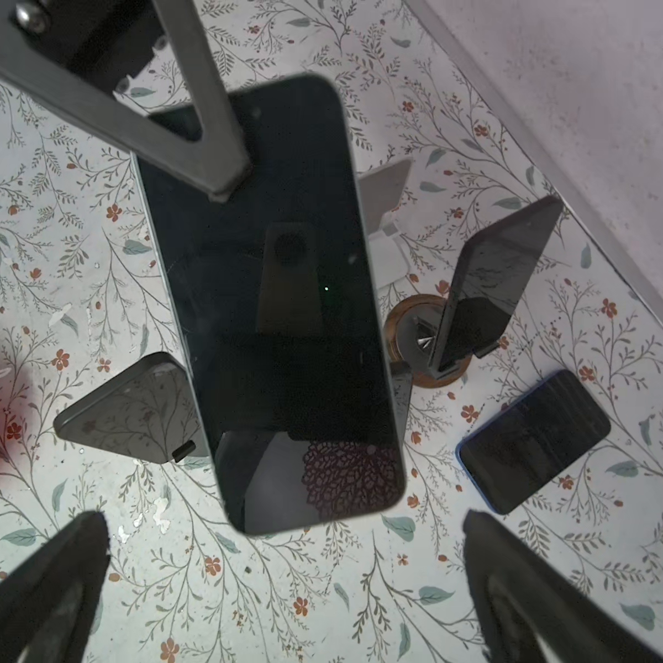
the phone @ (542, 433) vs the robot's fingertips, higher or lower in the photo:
higher
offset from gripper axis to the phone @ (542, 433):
right by 10.0 in; down by 6.7 in
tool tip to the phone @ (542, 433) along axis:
8.4 in
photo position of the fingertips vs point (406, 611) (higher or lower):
higher
